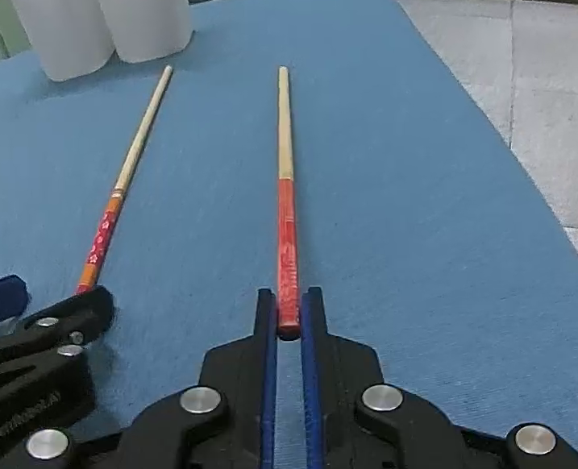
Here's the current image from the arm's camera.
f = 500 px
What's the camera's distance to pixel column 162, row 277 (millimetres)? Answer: 206 millimetres
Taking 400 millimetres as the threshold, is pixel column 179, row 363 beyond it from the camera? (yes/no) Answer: no
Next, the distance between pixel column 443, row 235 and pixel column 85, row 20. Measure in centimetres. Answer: 33.6 centimetres
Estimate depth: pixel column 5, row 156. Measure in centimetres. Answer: 31.5 centimetres
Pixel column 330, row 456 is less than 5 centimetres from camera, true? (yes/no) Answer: no
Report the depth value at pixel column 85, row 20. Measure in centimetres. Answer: 36.0 centimetres
